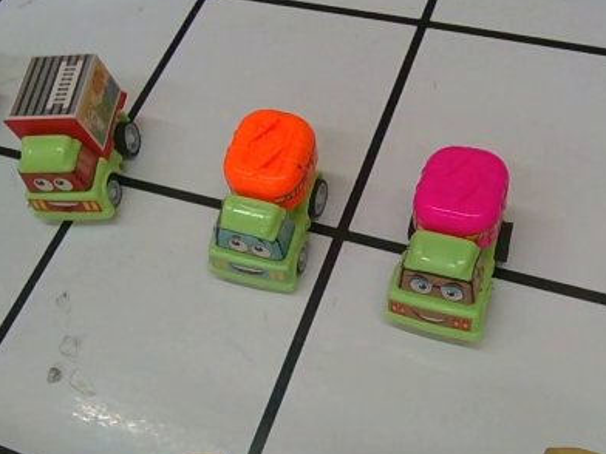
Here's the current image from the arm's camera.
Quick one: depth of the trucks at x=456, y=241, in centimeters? 16.5 cm from the camera.
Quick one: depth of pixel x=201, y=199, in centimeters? 22.7 cm from the camera.
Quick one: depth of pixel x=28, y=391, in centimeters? 20.3 cm from the camera.
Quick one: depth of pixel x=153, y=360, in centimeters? 20.0 cm from the camera.
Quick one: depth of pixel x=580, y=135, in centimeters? 20.7 cm from the camera.
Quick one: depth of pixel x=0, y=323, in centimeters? 21.8 cm from the camera.
